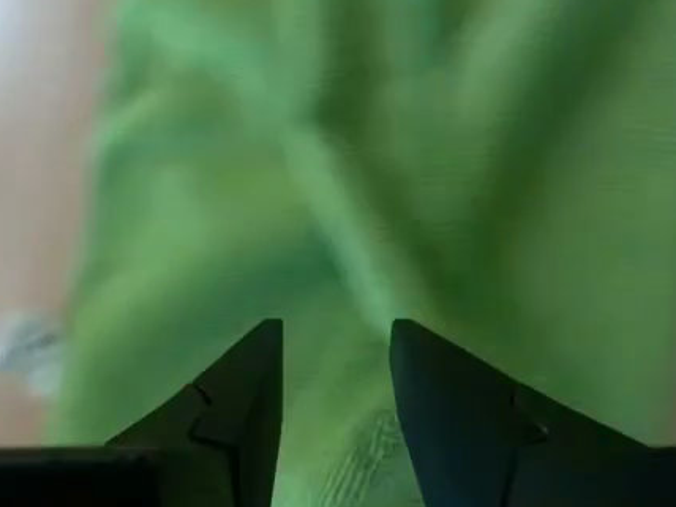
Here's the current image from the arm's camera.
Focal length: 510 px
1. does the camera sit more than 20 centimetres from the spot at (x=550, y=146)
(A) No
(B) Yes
A
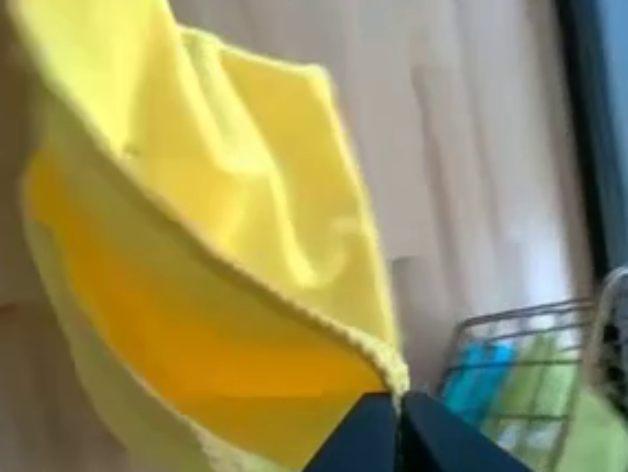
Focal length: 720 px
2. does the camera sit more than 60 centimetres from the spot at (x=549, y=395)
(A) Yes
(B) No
B
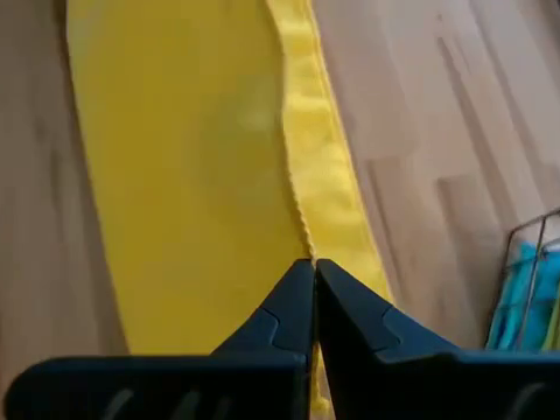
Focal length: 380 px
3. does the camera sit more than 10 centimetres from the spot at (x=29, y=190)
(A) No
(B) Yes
B
